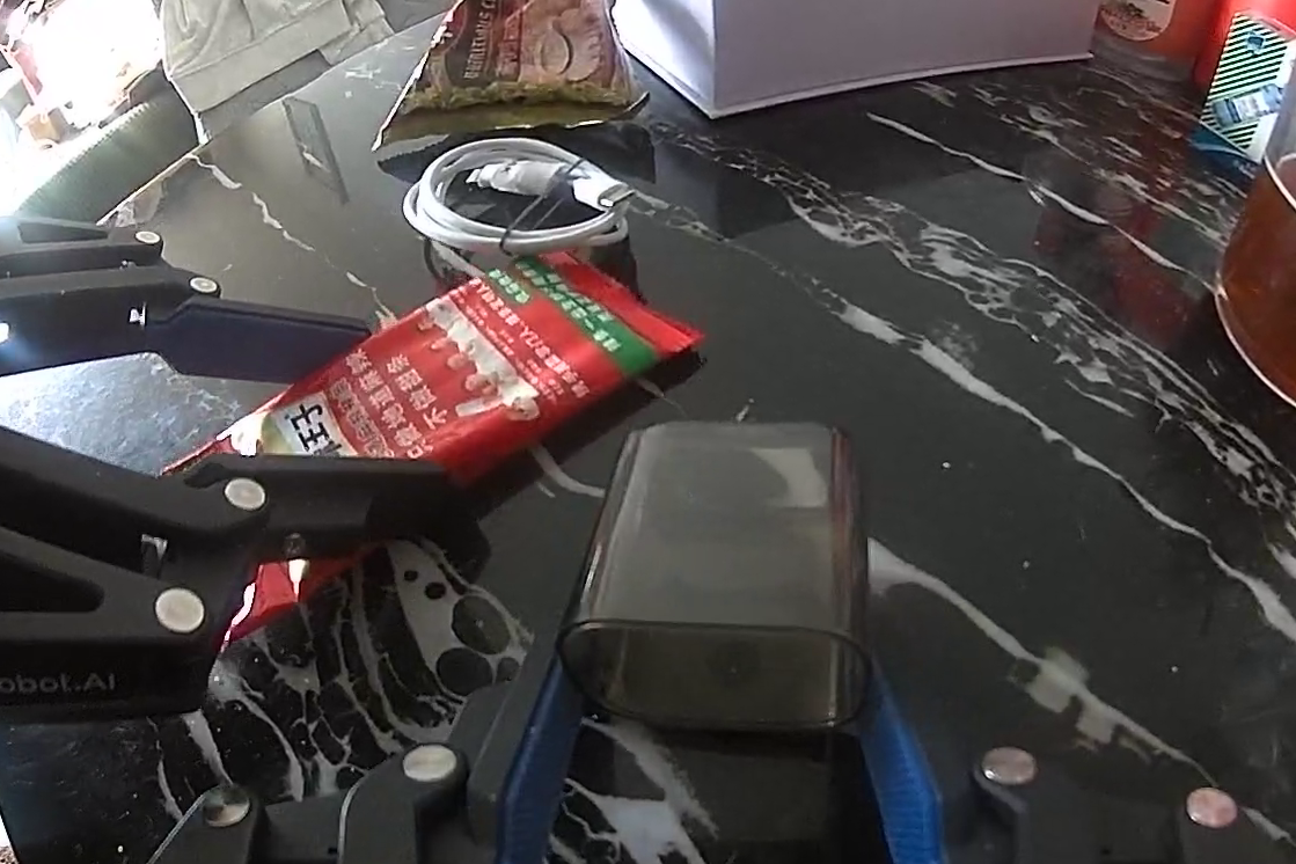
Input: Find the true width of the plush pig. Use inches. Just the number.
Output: Not in frame
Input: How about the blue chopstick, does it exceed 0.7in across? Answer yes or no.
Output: Not visible
